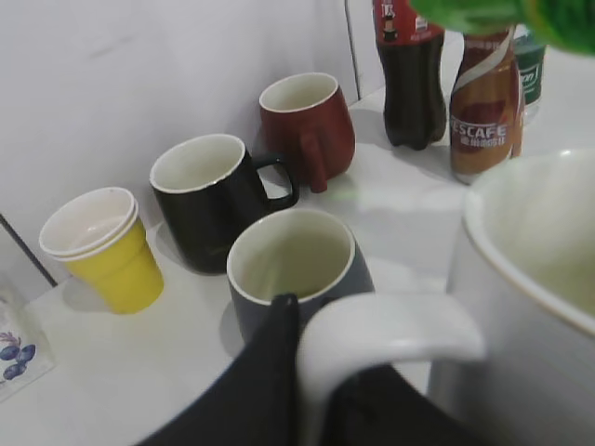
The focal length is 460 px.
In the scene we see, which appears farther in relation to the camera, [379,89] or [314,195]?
[379,89]

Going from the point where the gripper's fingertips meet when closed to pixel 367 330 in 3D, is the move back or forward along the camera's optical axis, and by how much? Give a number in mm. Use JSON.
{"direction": "back", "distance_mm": 47}

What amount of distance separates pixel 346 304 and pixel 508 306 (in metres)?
0.025

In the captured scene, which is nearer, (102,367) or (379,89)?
(102,367)

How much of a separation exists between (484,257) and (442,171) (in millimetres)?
379

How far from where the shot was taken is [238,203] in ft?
1.202

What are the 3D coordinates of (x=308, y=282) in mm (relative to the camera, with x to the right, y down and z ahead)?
(8, 54, 329)

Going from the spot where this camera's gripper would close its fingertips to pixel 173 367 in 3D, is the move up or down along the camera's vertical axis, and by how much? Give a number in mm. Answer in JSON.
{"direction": "down", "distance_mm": 83}

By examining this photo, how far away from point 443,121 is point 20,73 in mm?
377

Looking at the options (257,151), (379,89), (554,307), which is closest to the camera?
(554,307)

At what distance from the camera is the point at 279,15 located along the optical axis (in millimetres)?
476

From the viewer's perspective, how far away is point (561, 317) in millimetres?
63

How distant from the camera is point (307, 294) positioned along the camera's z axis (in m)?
0.333

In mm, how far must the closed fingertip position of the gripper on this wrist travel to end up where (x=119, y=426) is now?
244

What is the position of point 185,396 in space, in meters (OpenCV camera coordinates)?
(-0.075, 0.127, 0.309)

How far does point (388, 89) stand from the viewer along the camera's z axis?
0.451 metres

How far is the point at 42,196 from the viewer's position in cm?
39.6

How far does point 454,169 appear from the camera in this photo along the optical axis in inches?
16.47

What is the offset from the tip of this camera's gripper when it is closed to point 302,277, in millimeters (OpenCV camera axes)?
(1, 19, 207)

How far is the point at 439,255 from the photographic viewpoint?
0.355m

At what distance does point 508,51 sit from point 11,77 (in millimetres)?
372

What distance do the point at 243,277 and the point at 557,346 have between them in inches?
9.20

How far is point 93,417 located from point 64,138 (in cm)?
22.3

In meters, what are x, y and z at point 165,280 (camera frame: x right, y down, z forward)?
(-0.116, 0.064, 0.403)

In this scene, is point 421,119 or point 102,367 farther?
point 421,119

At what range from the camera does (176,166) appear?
398 mm

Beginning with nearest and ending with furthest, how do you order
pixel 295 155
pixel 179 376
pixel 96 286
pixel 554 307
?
pixel 554 307 < pixel 179 376 < pixel 96 286 < pixel 295 155
